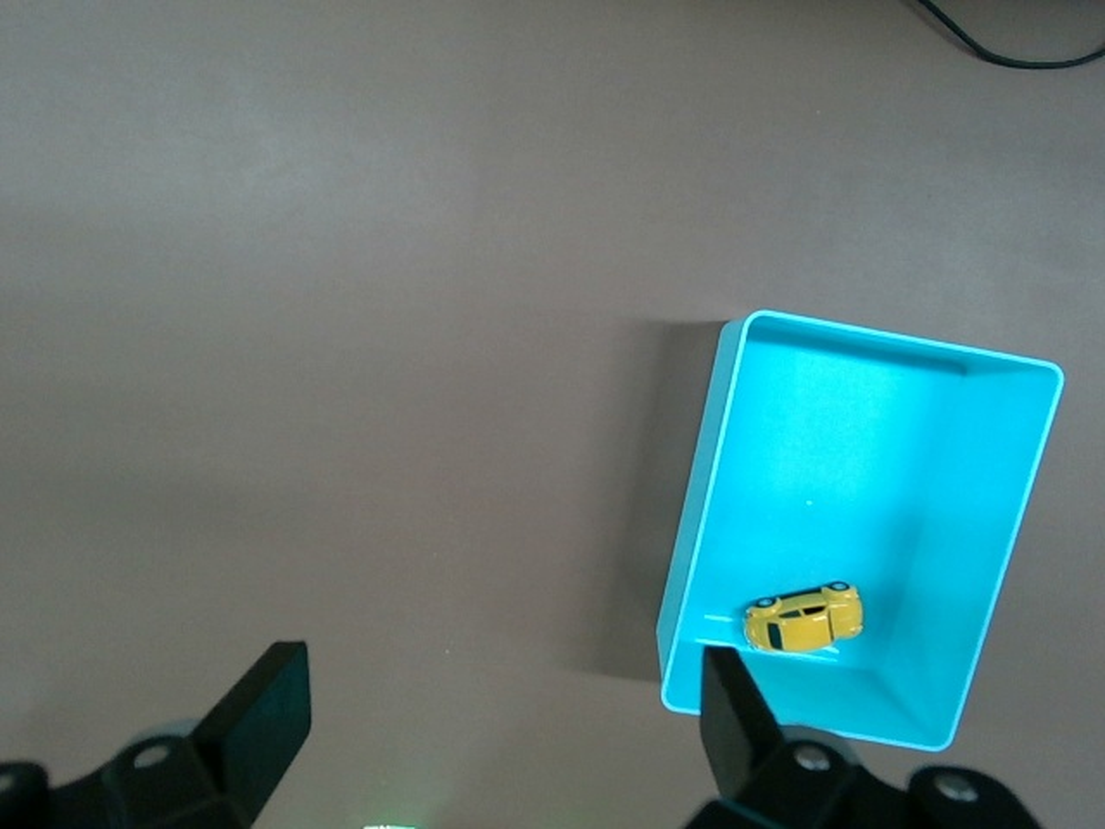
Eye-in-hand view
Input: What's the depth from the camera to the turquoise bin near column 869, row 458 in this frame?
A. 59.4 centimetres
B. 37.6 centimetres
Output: A
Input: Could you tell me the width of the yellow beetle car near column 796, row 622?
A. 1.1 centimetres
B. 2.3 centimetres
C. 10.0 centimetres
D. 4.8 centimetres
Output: D
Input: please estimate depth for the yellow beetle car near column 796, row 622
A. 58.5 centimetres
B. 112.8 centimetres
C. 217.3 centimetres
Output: A
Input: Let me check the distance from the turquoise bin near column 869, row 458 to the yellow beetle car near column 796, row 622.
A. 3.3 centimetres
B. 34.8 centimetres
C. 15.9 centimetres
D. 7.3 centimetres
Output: C
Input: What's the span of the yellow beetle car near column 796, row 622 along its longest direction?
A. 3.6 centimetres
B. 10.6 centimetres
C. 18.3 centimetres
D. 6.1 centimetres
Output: B
